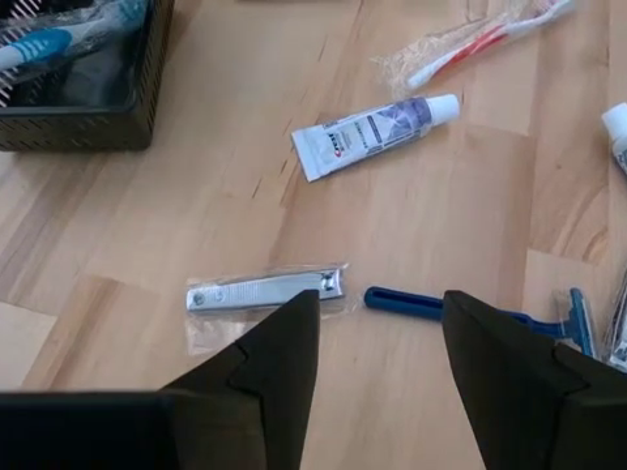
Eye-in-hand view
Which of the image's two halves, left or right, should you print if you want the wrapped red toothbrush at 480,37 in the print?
Right
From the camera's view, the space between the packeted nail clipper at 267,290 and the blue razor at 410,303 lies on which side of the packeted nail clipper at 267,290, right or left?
Right
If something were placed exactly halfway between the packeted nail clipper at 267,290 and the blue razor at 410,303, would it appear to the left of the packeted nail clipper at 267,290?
No
